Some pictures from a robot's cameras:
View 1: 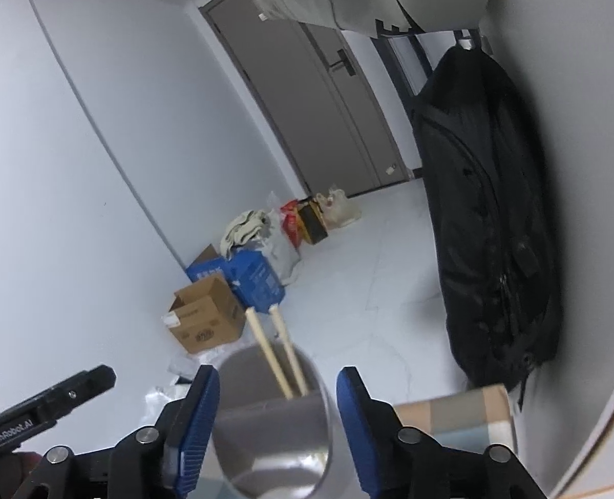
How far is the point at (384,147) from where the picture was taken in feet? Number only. 7.5
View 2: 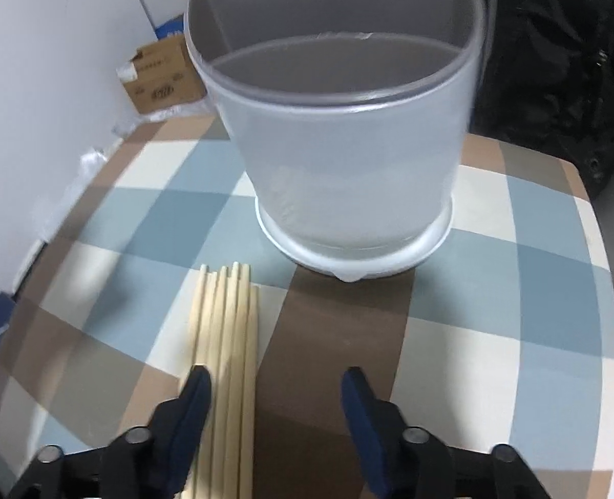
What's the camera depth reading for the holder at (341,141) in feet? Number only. 0.3
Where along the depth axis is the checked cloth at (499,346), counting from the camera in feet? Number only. 0.4
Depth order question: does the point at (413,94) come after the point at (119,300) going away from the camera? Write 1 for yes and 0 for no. 0
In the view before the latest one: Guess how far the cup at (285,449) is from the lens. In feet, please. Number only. 0.8
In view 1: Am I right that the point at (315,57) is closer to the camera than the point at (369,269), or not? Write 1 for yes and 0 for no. 0
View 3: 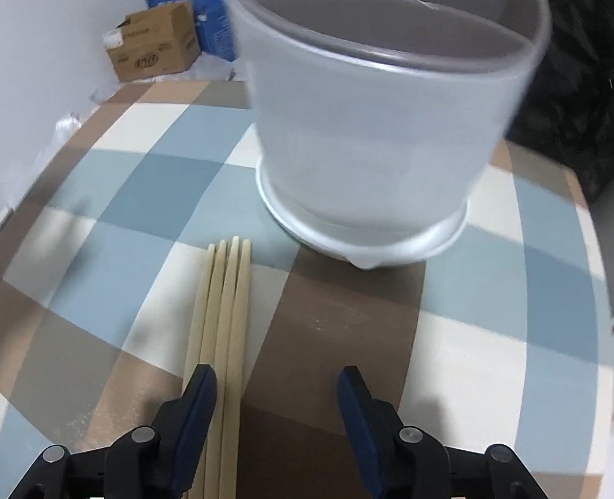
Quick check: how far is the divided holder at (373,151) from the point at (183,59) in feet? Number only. 3.3
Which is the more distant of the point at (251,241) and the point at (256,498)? point at (251,241)
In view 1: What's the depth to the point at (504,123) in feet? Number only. 0.8
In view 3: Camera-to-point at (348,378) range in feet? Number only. 0.3
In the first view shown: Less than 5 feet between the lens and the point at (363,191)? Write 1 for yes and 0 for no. 0
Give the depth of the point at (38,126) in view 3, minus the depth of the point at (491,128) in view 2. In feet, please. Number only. 1.0
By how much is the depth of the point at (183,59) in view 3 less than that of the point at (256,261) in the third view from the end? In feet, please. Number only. 2.1
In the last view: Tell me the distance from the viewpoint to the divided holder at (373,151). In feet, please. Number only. 0.3
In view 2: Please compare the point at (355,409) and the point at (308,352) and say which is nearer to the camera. point at (355,409)
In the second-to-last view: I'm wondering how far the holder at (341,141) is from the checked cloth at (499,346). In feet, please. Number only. 0.4
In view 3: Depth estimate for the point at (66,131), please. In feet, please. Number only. 2.2
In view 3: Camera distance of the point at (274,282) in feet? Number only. 0.5
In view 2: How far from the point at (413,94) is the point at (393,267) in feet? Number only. 0.3
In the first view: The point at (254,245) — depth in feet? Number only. 5.0
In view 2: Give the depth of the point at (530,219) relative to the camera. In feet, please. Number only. 0.6
